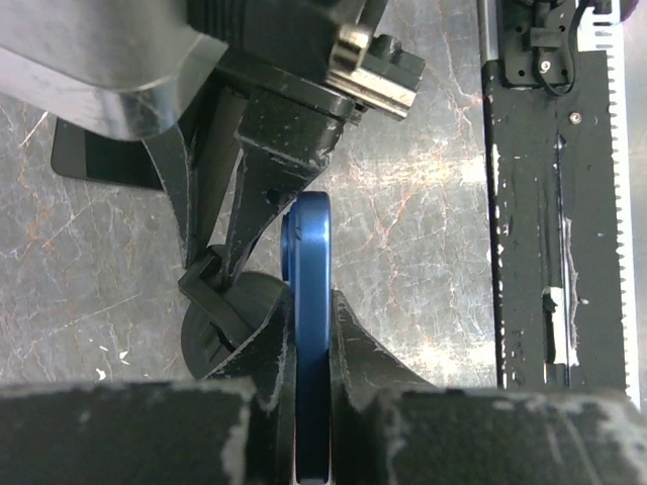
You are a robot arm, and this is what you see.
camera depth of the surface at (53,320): 37.5cm
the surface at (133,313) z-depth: 37.9cm
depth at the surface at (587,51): 40.1cm
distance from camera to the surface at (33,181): 37.6cm
